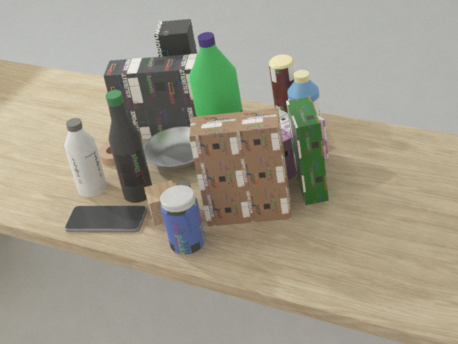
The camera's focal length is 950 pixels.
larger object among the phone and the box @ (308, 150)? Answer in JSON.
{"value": "box"}
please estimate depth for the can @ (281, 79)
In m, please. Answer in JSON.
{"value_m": 1.94}
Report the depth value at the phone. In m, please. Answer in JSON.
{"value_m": 1.81}
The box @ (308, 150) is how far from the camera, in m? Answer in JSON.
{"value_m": 1.70}
